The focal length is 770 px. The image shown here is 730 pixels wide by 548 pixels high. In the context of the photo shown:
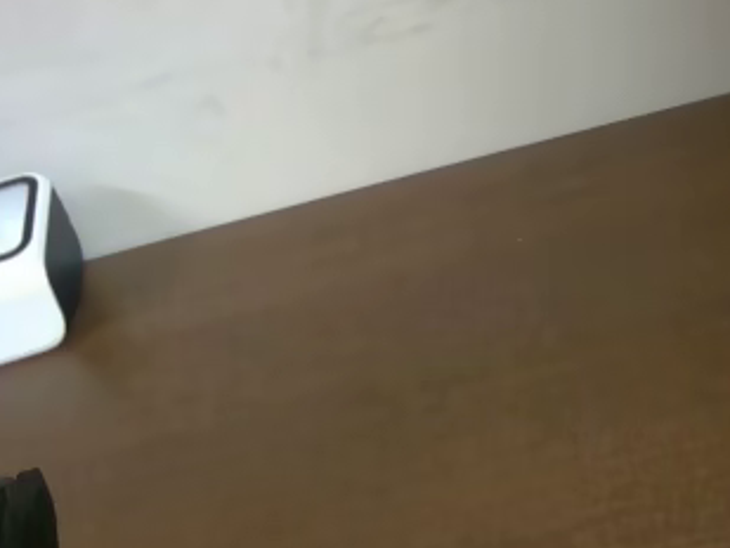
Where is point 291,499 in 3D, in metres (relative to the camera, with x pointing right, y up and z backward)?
(-0.033, -0.103, -0.356)

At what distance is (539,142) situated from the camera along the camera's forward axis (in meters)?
0.627

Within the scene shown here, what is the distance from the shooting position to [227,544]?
0.343m

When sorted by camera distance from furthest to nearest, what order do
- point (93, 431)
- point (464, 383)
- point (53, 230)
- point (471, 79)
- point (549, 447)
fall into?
1. point (471, 79)
2. point (53, 230)
3. point (93, 431)
4. point (464, 383)
5. point (549, 447)

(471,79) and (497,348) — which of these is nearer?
(497,348)

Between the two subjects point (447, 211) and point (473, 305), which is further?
point (447, 211)

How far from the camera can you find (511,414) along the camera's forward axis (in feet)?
1.195

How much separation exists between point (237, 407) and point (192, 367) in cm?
6.0

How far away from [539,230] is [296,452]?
0.742 ft

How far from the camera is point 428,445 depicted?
0.362 meters

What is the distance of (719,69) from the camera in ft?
1.984

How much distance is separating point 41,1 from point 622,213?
1.423ft

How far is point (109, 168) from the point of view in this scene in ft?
2.028

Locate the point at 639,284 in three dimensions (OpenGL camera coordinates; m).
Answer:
(0.155, -0.006, -0.424)

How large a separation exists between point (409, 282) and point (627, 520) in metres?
0.227

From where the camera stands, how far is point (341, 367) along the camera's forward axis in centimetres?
43.2

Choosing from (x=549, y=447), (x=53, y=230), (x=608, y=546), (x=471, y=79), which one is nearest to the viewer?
(x=608, y=546)

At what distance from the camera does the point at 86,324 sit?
55.4cm

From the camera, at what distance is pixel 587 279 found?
442 mm

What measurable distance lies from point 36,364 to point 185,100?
0.221m

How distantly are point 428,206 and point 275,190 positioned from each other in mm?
135

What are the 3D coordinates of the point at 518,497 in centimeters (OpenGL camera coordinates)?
(6.5, -9.4, -32.1)

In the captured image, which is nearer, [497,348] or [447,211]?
[497,348]
